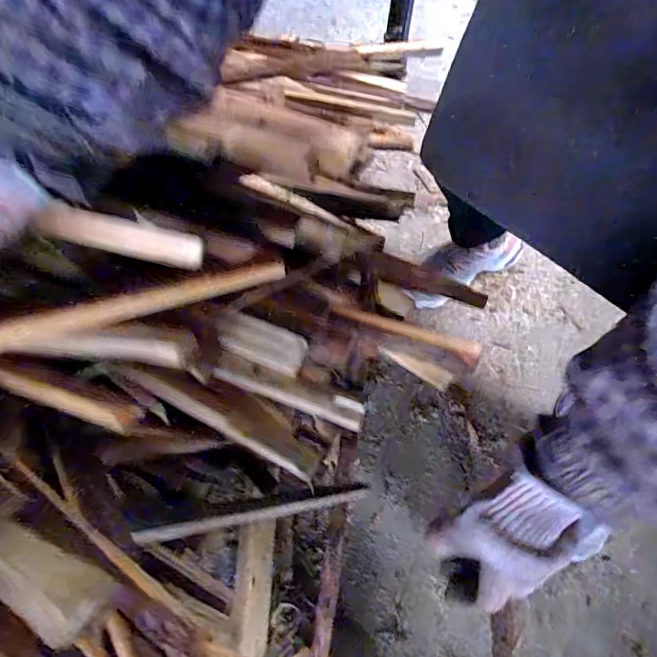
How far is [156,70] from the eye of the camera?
21.2cm

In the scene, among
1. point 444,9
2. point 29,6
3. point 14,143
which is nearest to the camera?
point 29,6

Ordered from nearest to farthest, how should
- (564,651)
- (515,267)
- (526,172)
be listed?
(526,172) < (564,651) < (515,267)

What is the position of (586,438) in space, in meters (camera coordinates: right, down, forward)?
(0.147, 0.063, 0.246)

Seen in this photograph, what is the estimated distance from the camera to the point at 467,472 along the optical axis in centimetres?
57.6

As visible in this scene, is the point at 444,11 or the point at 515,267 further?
the point at 444,11

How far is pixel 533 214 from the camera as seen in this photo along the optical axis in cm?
36.6

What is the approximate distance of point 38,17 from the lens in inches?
7.43

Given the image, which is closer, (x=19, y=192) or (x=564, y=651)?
(x=19, y=192)

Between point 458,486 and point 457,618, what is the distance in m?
0.14

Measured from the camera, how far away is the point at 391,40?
71.7 cm

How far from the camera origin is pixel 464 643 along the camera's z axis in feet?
1.59

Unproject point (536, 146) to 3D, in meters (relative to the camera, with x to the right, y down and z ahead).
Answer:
(0.169, -0.148, 0.350)

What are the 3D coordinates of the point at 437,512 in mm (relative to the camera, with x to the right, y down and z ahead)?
(139, 236, 552)

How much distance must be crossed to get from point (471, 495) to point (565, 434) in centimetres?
33.8

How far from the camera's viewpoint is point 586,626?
0.50 m

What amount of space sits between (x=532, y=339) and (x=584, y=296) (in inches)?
4.94

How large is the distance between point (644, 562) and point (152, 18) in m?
0.71

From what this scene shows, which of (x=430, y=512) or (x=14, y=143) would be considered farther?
(x=430, y=512)

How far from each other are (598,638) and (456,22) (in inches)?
61.14

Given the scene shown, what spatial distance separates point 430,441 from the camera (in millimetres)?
604

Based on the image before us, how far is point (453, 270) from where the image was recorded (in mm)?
693

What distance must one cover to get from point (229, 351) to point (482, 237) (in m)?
0.43
